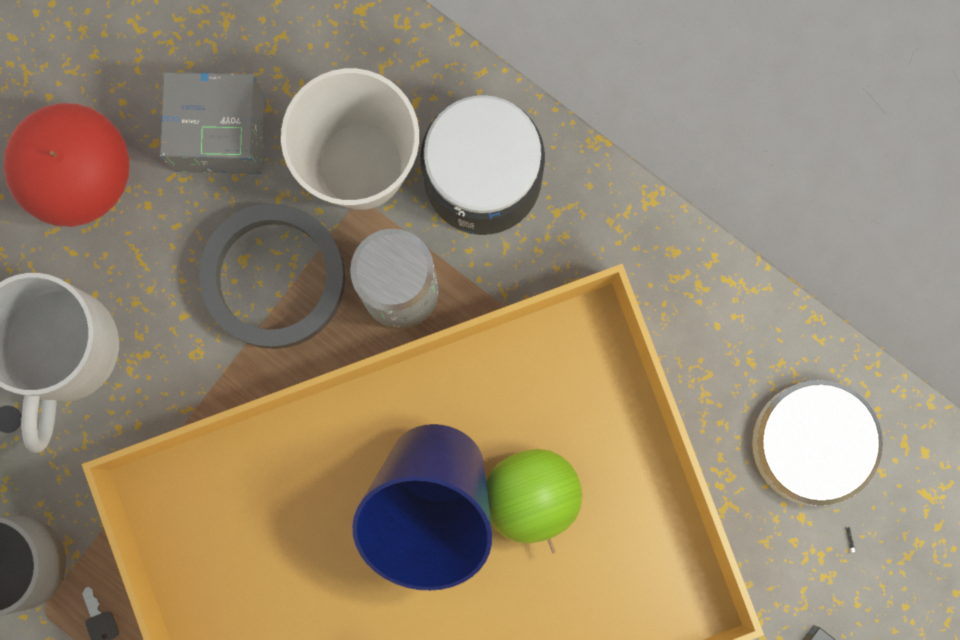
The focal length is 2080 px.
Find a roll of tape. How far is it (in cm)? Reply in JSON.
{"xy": [247, 224], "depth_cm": 142.9}
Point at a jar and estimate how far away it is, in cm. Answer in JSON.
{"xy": [482, 164], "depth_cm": 135.2}
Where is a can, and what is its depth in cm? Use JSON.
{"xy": [395, 278], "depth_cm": 131.5}
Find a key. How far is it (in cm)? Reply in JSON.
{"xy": [99, 619], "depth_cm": 142.6}
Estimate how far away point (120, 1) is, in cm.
146.9
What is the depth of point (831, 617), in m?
1.428
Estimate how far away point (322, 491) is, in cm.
143.4
